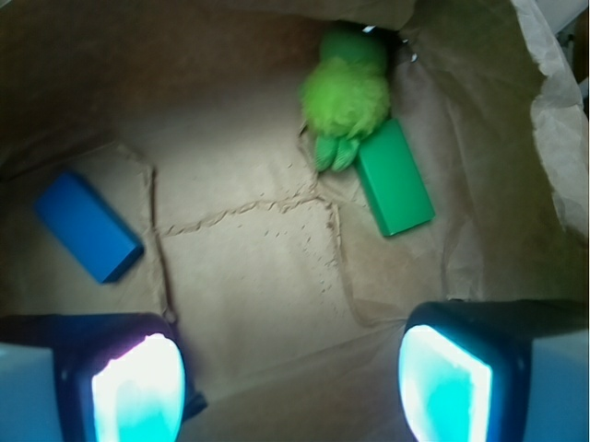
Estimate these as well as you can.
Depth estimate for the spot at pixel 233,169, please. (in centimeters) 18.8 centimetres
Can you see the green block? Write 1 for yes and 0 for no. 1
Find the green animal. Give the pixel, then the depth in centimeters. Don't guess: give unknown if it isn't shown. 346,92, 14.3 centimetres
Is the spot at pixel 329,364 more distant from the camera than 9 centimetres? Write 1 for yes and 0 for no. 1
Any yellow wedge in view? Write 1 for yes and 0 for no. 0
